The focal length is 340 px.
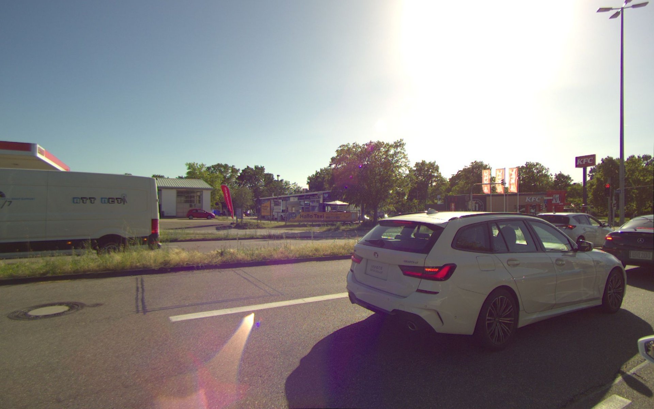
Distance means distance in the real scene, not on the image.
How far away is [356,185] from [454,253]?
29.3 metres

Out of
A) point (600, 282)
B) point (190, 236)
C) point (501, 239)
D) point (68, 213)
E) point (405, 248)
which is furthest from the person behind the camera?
point (190, 236)

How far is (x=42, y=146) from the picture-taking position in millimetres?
28058

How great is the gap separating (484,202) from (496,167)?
20.7 m

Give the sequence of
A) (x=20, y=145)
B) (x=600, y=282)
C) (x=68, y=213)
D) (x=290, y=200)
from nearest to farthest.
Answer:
(x=600, y=282) < (x=68, y=213) < (x=20, y=145) < (x=290, y=200)

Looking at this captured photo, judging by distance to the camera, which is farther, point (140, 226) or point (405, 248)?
point (140, 226)

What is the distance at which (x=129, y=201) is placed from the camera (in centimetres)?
986

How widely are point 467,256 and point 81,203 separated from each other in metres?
10.1

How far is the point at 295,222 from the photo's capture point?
33.3 meters

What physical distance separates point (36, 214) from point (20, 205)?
385mm

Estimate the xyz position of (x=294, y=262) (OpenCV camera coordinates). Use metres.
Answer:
(-0.92, 1.40, 8.82)

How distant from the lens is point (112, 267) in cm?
724

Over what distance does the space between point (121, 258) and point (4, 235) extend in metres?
3.67

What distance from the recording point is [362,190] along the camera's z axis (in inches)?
1254

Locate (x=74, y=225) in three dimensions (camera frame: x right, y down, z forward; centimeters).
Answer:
(-692, 48, 911)

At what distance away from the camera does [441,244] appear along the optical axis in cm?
350

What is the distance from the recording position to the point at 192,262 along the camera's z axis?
8079mm

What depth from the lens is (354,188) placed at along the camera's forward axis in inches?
1257

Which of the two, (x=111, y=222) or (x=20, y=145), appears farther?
(x=20, y=145)

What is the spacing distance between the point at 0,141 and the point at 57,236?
24.3 metres

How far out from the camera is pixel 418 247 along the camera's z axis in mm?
3458

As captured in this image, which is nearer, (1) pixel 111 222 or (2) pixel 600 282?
(2) pixel 600 282

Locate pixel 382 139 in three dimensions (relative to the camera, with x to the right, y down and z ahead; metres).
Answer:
(5.26, -6.36, 33.12)
